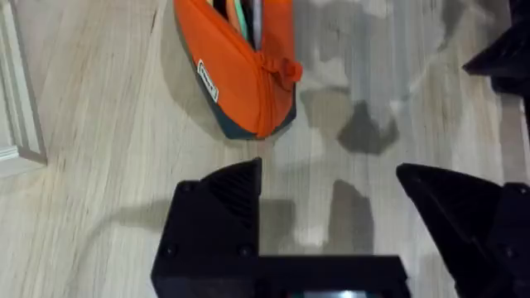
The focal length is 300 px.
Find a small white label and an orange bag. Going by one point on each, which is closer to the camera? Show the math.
Small white label: at (201, 69), depth ≈ 28.2 cm
Orange bag: at (249, 77), depth ≈ 24.9 cm
Compare the depths: 24.9 < 28.2
Answer: orange bag
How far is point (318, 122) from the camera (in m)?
0.33
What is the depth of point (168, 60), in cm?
32.6
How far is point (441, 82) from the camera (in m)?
0.37
